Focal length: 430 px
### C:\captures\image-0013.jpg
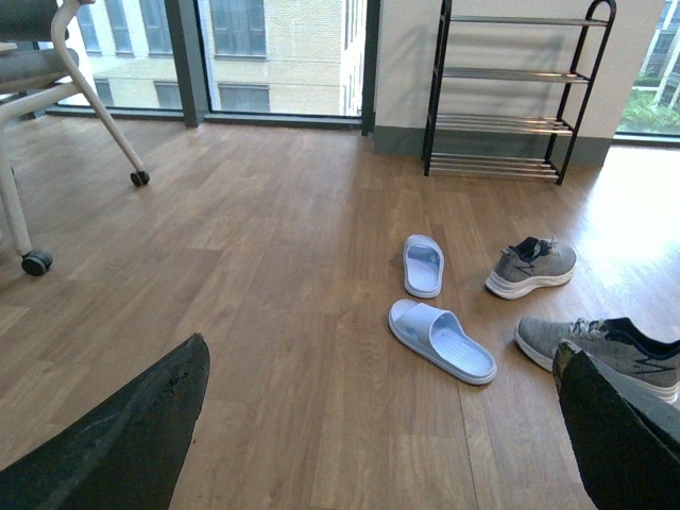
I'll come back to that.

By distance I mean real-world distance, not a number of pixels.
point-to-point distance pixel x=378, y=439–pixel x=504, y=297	48 cm
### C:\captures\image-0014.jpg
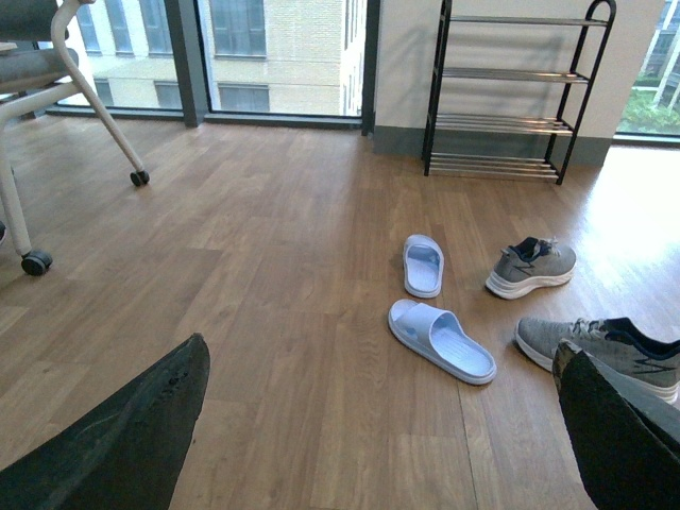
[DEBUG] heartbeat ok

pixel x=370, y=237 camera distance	116 cm
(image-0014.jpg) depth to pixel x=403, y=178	154 cm
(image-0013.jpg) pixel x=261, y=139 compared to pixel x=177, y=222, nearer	Pixel x=177, y=222
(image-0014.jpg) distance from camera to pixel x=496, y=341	82 cm
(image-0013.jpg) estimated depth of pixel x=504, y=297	94 cm
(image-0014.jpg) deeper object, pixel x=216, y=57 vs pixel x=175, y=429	Pixel x=216, y=57
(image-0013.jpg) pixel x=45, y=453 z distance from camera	6 cm
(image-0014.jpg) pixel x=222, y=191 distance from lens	143 cm
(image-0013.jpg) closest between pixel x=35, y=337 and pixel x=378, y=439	Pixel x=378, y=439
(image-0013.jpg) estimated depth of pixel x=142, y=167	149 cm
